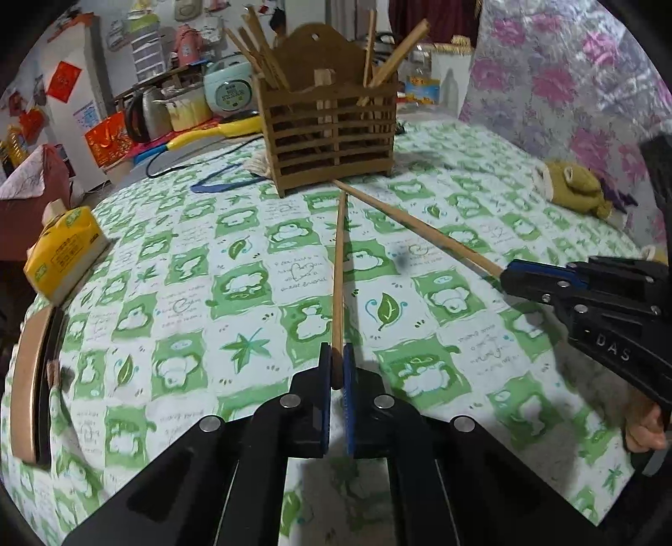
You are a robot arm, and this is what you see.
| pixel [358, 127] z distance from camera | 23.8 cm |
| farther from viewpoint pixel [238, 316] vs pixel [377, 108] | pixel [377, 108] |
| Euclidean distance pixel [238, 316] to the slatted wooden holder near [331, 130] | 20.3 cm |
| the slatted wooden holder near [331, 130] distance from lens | 23.1 cm |
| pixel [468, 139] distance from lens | 41.8 cm |
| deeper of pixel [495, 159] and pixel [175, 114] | pixel [175, 114] |
